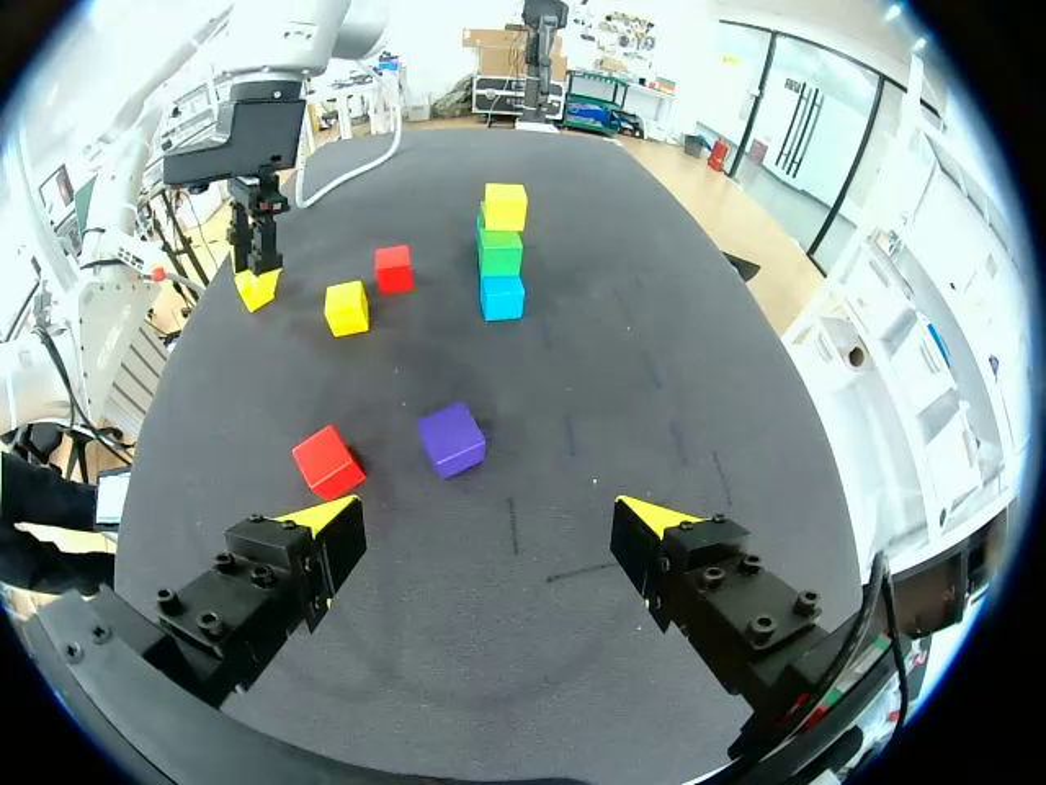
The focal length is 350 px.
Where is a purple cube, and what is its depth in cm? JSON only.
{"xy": [455, 445], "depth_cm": 18.5}
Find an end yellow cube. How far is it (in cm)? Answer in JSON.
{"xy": [255, 290], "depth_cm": 26.3}
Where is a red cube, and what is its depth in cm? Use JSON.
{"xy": [332, 473], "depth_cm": 17.0}
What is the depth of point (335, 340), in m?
0.26
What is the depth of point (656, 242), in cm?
37.9
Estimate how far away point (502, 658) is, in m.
0.14
